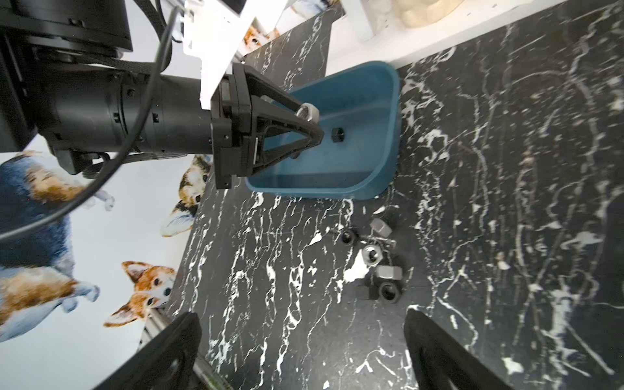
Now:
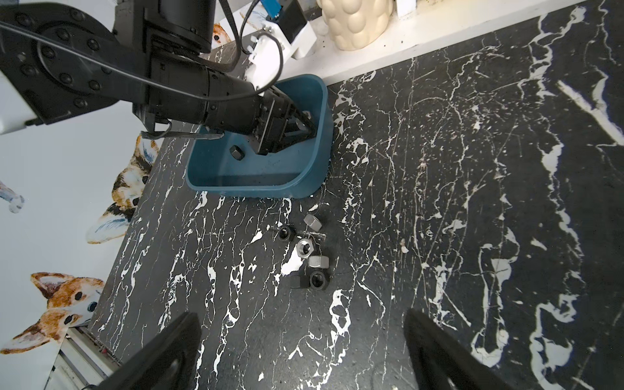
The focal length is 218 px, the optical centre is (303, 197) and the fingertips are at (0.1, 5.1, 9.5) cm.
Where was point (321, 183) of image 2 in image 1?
[388, 183]
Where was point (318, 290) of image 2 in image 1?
[389, 303]
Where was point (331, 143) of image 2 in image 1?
[399, 137]
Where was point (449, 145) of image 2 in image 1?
[571, 133]
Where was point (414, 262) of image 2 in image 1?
[519, 282]
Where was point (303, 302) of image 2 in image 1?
[370, 314]
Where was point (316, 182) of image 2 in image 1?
[382, 183]
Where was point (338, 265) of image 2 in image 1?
[412, 277]
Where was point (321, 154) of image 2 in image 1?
[392, 151]
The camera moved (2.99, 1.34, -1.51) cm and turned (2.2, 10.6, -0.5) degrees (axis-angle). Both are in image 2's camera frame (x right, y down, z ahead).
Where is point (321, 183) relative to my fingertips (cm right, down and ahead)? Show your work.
Match in image 1: (388, 183)
Lens distortion: small
Corrected for the turn = (388, 183) rotated by (-2.2, -10.6, 0.5) degrees = (344, 192)
Shift in x = 344 - 321 = 23 px
Pixels from centre = 344 - 303 = 41 px
Depth = (focal length * move right - pixels from centre * move ahead) / shift = (218 * 2.99 - 41 * (-1.51)) / 23 = (651.82 - (-61.91)) / 23 = 713.73 / 23 = 31.0 cm
Right of the camera = (x - centre x) * depth / focal length = (321 - 303) * 31.0 / 218 = 2.6 cm
Down from the camera = (y - centre y) * depth / focal length = (183 - 197) * 31.0 / 218 = -2.0 cm
Offset = (right, down, depth) - fingertips = (2.6, -2.0, 31.0) - (0.1, 5.1, 9.5) = (2.5, -7.1, 21.5) cm
Between the fingers? no
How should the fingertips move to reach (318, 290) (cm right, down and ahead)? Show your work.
Match in image 1: (389, 303)
Lens distortion: small
Corrected for the turn = (389, 303) rotated by (-2.2, -10.6, 0.5) degrees = (345, 308)
Shift in x = 345 - 318 = 27 px
Pixels from centre = 345 - 303 = 42 px
Depth = (focal length * move right - pixels from centre * move ahead) / shift = (218 * 2.99 - 42 * (-1.51)) / 27 = (651.82 - (-63.42)) / 27 = 715.24 / 27 = 26.5 cm
Right of the camera ~ 1.9 cm
Down from the camera ~ 10.5 cm
Offset = (right, down, depth) - fingertips = (1.9, 10.5, 26.5) - (0.1, 5.1, 9.5) = (1.8, 5.4, 17.0) cm
Between the fingers? no
